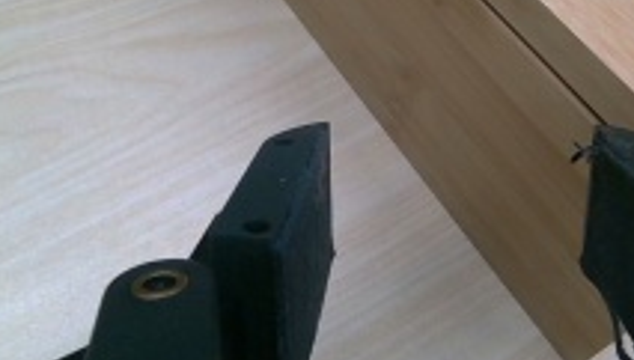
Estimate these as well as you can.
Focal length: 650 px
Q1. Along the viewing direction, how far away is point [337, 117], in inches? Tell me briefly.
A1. Point [337, 117] lies at roughly 8.4in from the camera.

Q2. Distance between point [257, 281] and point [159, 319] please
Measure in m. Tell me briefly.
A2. The distance separating point [257, 281] and point [159, 319] is roughly 0.013m.

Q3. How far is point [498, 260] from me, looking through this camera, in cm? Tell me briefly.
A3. The z-distance from the camera to point [498, 260] is 18.0cm.

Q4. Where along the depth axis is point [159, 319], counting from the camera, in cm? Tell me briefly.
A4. From the viewpoint of this photo, point [159, 319] is 6.9cm away.

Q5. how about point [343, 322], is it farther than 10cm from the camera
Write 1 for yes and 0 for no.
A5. 1

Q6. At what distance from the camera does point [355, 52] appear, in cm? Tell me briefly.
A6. The depth of point [355, 52] is 20.5cm.

